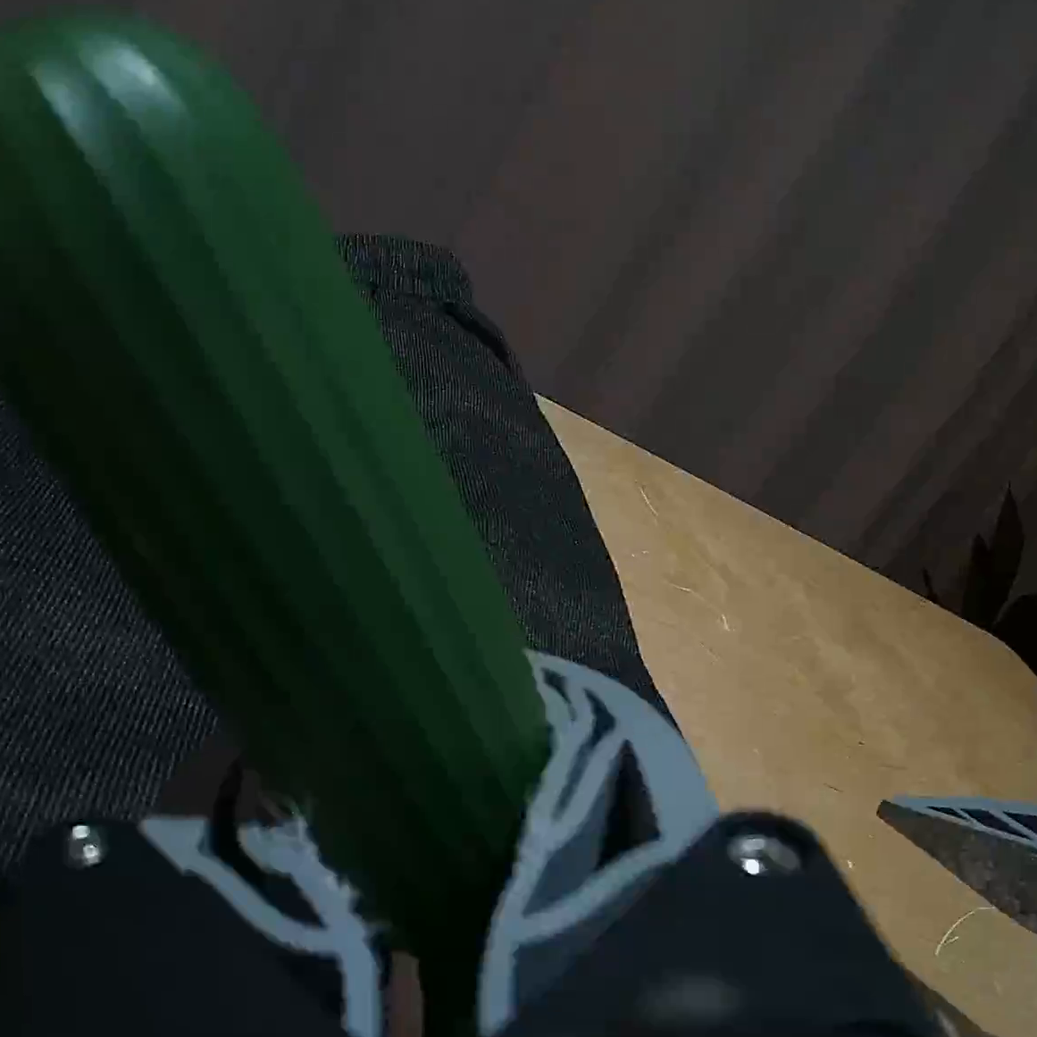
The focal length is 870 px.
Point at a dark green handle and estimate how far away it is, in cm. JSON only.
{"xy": [132, 251], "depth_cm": 6.2}
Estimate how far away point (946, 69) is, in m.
1.00
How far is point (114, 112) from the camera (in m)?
0.06
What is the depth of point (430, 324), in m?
0.42
